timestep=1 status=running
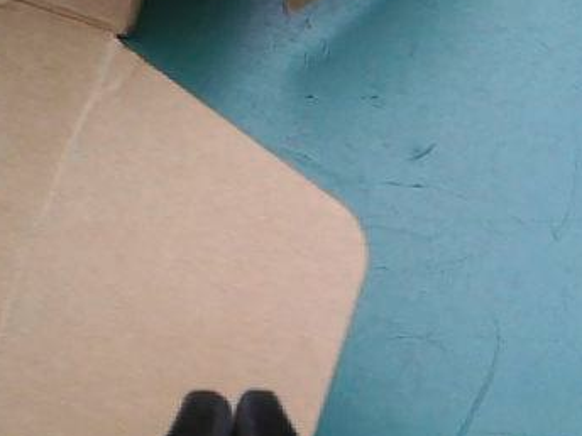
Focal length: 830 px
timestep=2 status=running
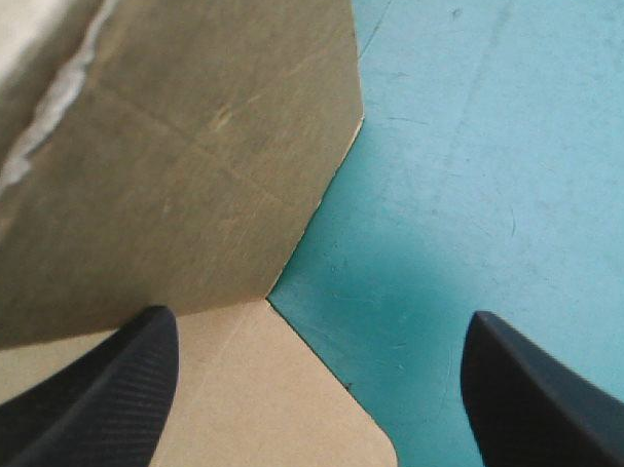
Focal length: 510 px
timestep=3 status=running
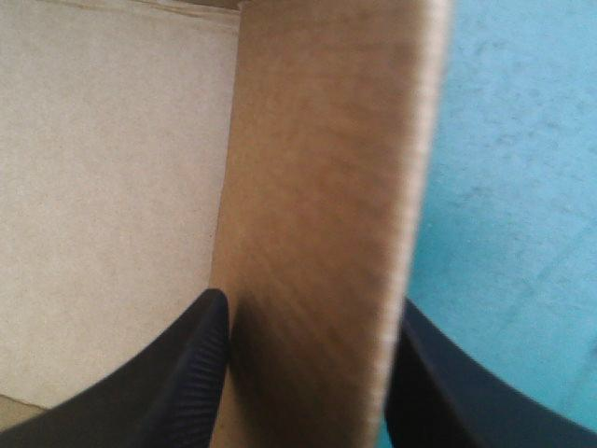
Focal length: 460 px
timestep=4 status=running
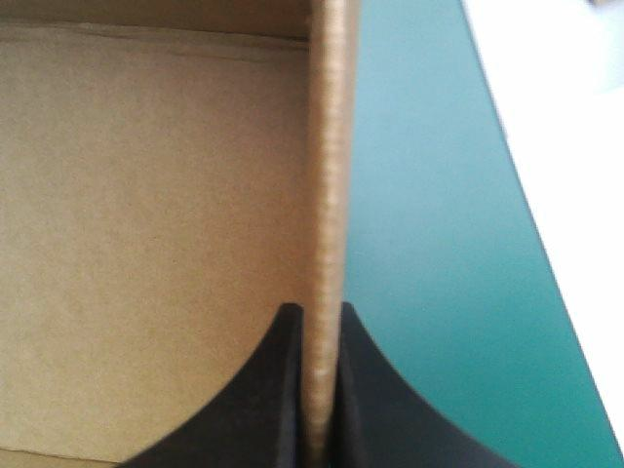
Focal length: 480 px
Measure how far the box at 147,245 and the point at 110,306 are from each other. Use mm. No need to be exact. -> about 31 mm
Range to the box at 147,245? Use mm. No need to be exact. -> about 188 mm
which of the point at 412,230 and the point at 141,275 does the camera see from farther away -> the point at 412,230
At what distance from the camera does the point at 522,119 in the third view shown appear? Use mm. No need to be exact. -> about 155 mm
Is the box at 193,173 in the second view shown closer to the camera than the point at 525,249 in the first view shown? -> yes
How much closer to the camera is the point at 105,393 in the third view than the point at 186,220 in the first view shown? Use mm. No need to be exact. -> 183 mm
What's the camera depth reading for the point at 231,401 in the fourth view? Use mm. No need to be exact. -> about 77 mm
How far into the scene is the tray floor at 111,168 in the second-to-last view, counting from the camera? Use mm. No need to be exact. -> about 181 mm
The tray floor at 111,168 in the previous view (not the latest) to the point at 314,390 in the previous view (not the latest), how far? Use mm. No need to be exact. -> about 131 mm
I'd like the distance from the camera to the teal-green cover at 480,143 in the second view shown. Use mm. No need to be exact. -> about 233 mm
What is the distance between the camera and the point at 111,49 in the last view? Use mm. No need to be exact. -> about 178 mm
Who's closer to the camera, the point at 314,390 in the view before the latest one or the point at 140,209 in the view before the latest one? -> the point at 314,390 in the view before the latest one
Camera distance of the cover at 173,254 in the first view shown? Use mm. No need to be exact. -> about 254 mm
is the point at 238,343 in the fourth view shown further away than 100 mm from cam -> yes
